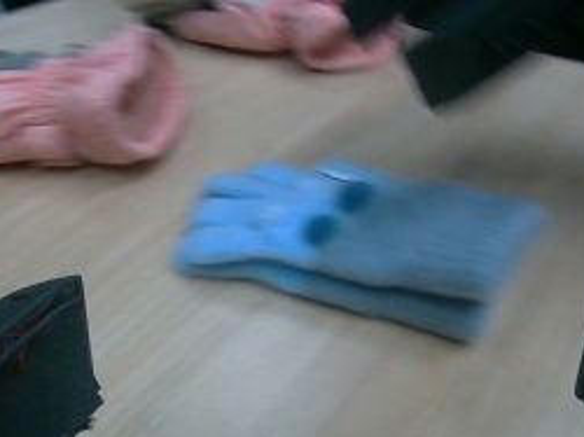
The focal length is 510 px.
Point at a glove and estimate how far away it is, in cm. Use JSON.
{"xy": [365, 246], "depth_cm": 18.4}
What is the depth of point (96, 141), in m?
0.24
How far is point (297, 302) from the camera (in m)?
0.20
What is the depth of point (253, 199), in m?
0.21
